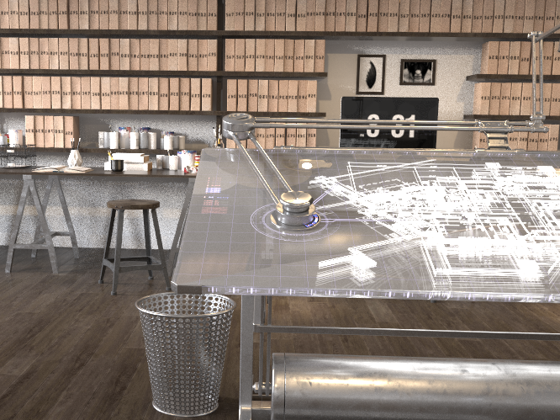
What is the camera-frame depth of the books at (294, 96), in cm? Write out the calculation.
Opposite edges: (293, 79), (292, 112)
Real size across the view ≈ 23.2 cm
Size in pixels = √((293 − 292)² + (112 − 79)²) = 33 px
Focal length ≈ 740 px
Depth = focal length × real size / size in pixels = 740 × 23.2 / 33 = 520.2 cm
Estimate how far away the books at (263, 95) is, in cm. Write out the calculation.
Opposite edges: (263, 79), (262, 112)
Real size across the view ≈ 23.4 cm
Size in pixels = √((263 − 262)² + (112 − 79)²) = 33 px
Depth = focal length × real size / size in pixels = 740 × 23.4 / 33 = 524.7 cm
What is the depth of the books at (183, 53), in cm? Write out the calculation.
Opposite edges: (182, 38), (182, 70)
Real size across the view ≈ 22.4 cm
Size in pixels = 70 − 38 = 32 px
Depth = focal length × real size / size in pixels = 740 × 22.4 / 32 = 518.0 cm
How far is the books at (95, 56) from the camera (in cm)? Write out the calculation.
Opposite edges: (94, 38), (94, 70)
Real size across the view ≈ 22.8 cm
Size in pixels = 70 − 38 = 32 px
Depth = focal length × real size / size in pixels = 740 × 22.8 / 32 = 527.2 cm
